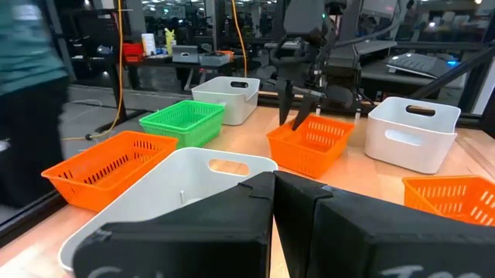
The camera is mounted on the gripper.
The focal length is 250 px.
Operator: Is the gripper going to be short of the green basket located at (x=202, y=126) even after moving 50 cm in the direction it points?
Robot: no
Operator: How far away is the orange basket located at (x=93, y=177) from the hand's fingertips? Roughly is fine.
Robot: The gap is 38 cm.
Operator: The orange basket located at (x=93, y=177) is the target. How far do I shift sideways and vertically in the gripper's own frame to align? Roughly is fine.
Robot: It's 26 cm left and 13 cm down.
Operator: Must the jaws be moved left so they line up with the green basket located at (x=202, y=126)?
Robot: yes
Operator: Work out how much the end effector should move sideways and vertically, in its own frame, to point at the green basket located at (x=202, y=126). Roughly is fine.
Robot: Shift 11 cm left and 9 cm down.
